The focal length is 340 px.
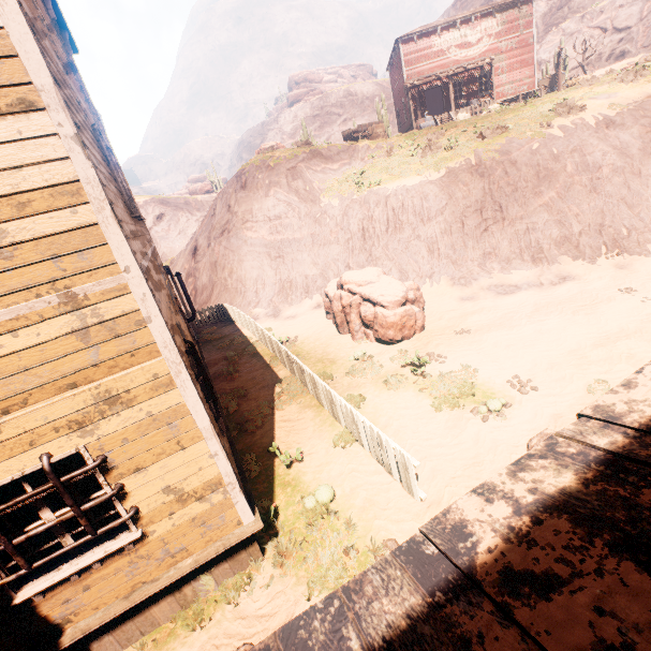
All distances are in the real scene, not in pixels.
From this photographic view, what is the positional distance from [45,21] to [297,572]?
32.2 ft

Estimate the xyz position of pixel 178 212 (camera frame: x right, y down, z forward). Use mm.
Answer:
(-19549, -15062, 45805)

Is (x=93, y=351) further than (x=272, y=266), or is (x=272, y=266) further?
(x=272, y=266)

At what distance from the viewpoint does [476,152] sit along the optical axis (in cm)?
1639

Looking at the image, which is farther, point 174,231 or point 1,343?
point 174,231

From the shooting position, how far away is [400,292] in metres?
11.8

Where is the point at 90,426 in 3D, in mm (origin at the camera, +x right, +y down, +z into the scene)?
(-2761, 1182, 4086)

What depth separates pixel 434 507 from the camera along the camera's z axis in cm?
587

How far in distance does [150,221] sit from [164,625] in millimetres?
46553

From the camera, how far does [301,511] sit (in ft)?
21.1

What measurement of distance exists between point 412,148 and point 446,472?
804 inches

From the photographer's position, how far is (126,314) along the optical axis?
396 centimetres

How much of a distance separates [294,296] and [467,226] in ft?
29.9

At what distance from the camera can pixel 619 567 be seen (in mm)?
1236

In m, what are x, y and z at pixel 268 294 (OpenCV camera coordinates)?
(-3.19, -1.77, 19.35)

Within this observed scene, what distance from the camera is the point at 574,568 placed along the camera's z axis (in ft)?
4.21

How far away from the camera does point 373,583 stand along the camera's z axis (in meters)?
1.53

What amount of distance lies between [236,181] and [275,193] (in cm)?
473

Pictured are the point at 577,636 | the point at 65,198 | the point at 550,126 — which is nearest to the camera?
the point at 577,636

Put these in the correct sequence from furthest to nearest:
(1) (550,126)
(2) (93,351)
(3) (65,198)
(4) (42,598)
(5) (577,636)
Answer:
(1) (550,126), (4) (42,598), (2) (93,351), (3) (65,198), (5) (577,636)

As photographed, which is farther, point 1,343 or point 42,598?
point 42,598

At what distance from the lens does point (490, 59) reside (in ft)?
81.5

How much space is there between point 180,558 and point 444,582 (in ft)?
16.2
